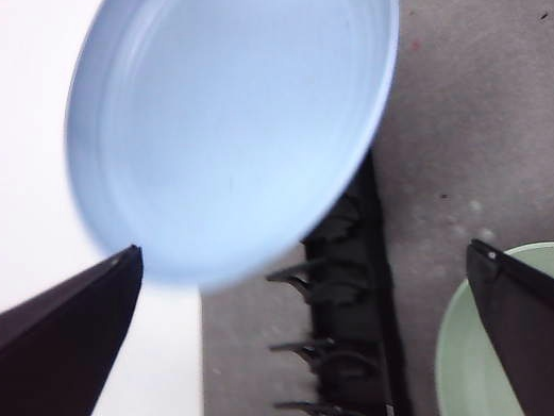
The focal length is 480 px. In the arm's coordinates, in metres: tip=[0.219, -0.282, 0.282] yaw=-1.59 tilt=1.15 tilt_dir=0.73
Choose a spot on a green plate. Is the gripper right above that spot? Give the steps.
Green plate: at (458, 363)
Where the gripper would land: right of the picture
Gap right in the picture ≈ -0.162 m
Gap up in the picture ≈ -0.031 m
Picture right, in the arm's axes = (cos(yaw), sin(yaw)) = (cos(-1.59), sin(-1.59)) = (-0.019, -1.000)
Picture up, in the arm's axes = (-sin(yaw), cos(yaw)) = (1.000, -0.019)
Move = gap right · picture right + gap up · picture up = -0.162 · (-0.019, -1.000) + (-0.031) · (1.000, -0.019) = (-0.028, 0.163) m
Target = tip + move = (0.219, -0.282) + (-0.028, 0.163) = (0.191, -0.119) m
Length of the move = √((-0.028)² + 0.163²) = 0.165 m
Lined up (within 0.02 m)? 0.165 ≥ 0.02, so no
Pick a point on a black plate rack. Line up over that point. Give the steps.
Black plate rack: at (351, 331)
Where the gripper would land: right of the picture
Gap right in the picture ≈ -0.284 m
Gap up in the picture ≈ -0.004 m
Picture right, in the arm's axes = (cos(yaw), sin(yaw)) = (cos(-1.59), sin(-1.59)) = (-0.019, -1.000)
Picture up, in the arm's axes = (-sin(yaw), cos(yaw)) = (1.000, -0.019)
Move = gap right · picture right + gap up · picture up = -0.284 · (-0.019, -1.000) + (-0.004) · (1.000, -0.019) = (0.001, 0.284) m
Target = tip + move = (0.219, -0.282) + (0.001, 0.284) = (0.220, 0.002) m
Length of the move = √(0.001² + 0.284²) = 0.284 m
Already lined up (within 0.02 m)? 0.284 ≥ 0.02, so no
